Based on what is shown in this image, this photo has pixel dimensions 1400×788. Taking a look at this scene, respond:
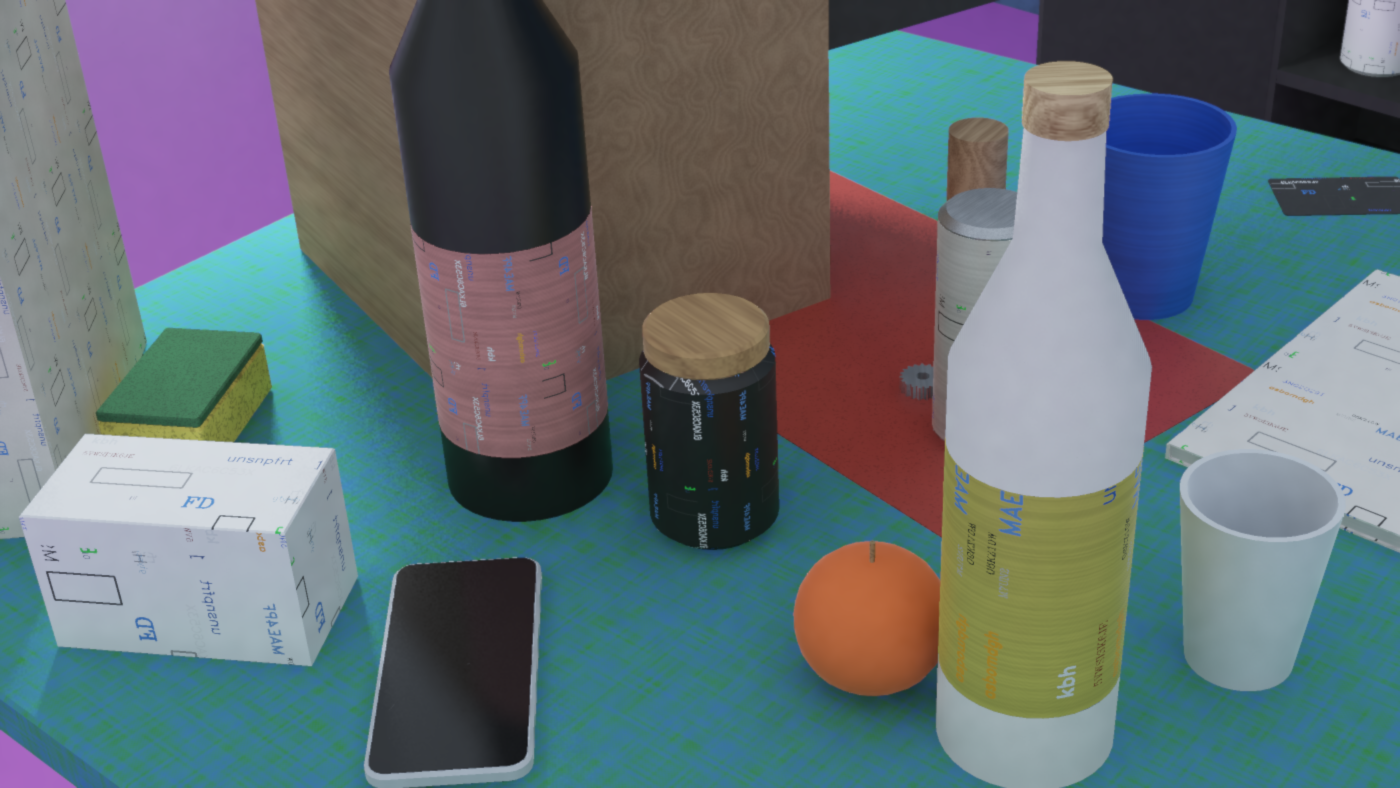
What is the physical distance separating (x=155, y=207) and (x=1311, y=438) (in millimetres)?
2756

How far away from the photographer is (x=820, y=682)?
32.46 inches

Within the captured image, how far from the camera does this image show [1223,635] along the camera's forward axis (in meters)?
0.79

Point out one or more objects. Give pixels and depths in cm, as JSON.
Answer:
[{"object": "sponge", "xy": [190, 387], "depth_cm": 99.2}, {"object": "phone", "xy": [457, 675], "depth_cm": 82.7}]

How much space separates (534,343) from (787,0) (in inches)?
10.17

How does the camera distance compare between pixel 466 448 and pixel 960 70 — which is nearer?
pixel 466 448

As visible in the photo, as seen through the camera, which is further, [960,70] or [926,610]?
[960,70]

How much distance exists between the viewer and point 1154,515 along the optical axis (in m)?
0.92

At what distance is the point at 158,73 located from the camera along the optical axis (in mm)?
3900

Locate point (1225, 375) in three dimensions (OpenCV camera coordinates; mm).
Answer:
(294, -10, 1025)

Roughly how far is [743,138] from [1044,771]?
42.1 centimetres

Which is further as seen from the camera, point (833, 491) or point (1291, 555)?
point (833, 491)

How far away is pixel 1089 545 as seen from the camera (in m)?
0.70

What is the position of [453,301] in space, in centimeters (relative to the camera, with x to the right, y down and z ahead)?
(-11.8, -4.4, 87.5)

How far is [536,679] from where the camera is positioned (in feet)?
2.72

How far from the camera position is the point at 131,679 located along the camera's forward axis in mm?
847

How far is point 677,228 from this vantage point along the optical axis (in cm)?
102.9

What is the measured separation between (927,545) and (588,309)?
0.20m
